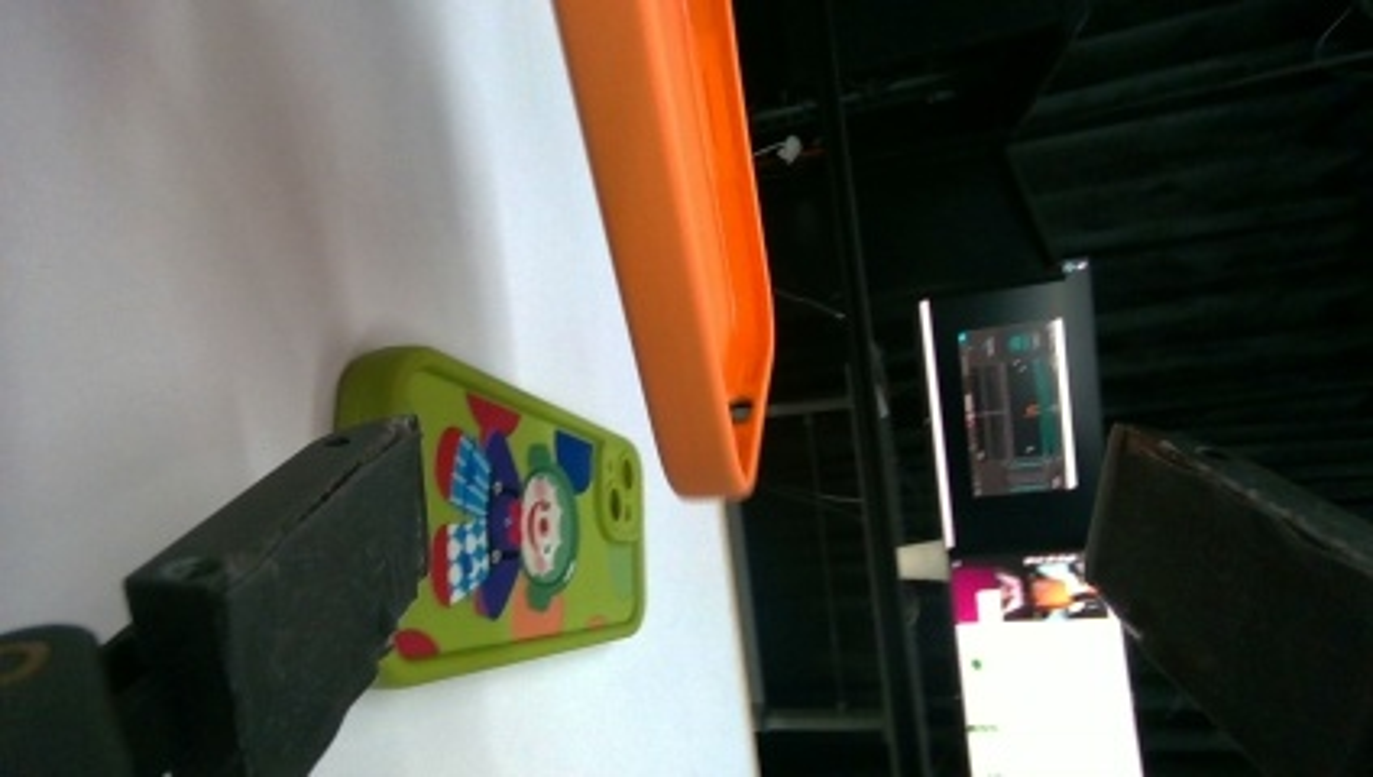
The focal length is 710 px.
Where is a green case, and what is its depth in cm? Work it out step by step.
Position in the image: (532, 587)
Endpoints: (476, 370), (524, 657)
Size in pixels = √((524 - 476)² + (657 - 370)²) = 291 px
Physical size ≈ 7.9 cm
Depth = focal length × physical size / size in pixels = 710 × 7.9 / 291 = 19.3 cm
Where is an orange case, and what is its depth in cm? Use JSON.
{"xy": [649, 46], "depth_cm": 8.2}
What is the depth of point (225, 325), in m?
0.125
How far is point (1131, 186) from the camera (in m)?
1.303
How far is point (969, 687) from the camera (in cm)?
124.5
